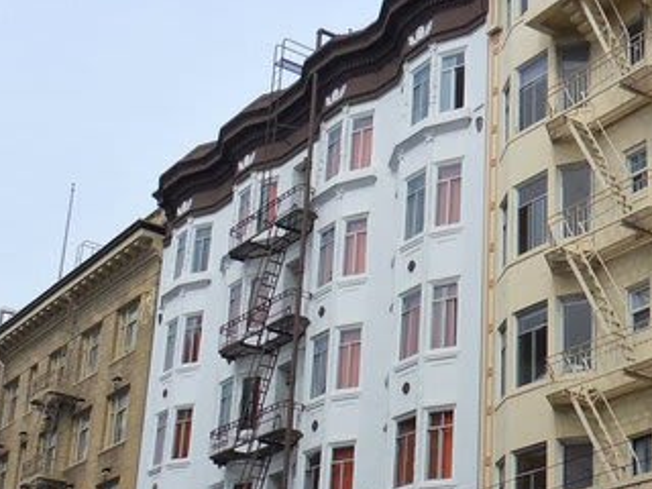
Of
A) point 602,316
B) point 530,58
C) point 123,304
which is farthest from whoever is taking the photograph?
point 123,304

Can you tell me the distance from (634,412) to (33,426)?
36.2 m

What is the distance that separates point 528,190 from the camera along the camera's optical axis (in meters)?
33.4

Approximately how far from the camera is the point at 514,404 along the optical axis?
31.4m

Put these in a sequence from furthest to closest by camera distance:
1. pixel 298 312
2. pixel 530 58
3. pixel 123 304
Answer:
pixel 123 304
pixel 298 312
pixel 530 58

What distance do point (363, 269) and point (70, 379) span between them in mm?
20630

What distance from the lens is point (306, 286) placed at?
4128 centimetres

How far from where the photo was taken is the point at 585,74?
32331 mm

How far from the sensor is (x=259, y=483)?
40.5 metres

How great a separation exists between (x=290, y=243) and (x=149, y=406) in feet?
30.9

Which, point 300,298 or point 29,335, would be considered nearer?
point 300,298

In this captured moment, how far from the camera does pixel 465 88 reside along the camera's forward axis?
3728 cm

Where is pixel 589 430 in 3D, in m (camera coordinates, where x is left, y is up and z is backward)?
(-5.44, -3.85, -27.84)

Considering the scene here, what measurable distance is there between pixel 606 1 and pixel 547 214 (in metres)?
5.13

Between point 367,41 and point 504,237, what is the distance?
9983 millimetres

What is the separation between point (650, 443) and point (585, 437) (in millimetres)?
2130

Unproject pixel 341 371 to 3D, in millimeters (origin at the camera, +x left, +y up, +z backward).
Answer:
(-428, -3563, -38305)

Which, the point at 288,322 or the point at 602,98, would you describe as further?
the point at 288,322

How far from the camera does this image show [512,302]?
106 ft

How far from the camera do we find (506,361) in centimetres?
3237

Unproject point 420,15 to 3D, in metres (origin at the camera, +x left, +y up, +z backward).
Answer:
(-2.72, 6.55, -39.47)

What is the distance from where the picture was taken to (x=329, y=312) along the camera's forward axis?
39.4 m

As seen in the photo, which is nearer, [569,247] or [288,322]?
[569,247]
